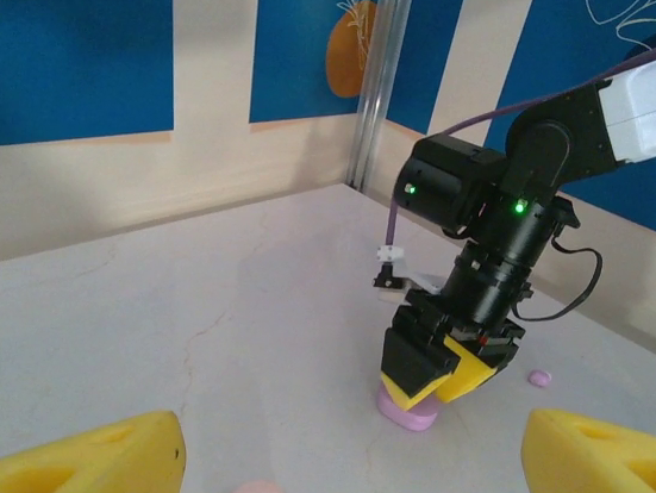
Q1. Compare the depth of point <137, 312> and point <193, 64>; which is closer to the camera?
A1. point <137, 312>

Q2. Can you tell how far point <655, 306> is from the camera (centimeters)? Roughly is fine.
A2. Close to 65cm.

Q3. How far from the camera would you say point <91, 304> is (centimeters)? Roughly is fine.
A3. Roughly 51cm.

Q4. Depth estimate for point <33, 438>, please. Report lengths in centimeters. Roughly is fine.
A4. Depth: 36cm.

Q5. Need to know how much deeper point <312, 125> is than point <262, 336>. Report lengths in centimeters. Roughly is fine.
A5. Roughly 33cm farther from the camera.

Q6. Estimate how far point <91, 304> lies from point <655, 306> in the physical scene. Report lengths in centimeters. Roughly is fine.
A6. roughly 74cm

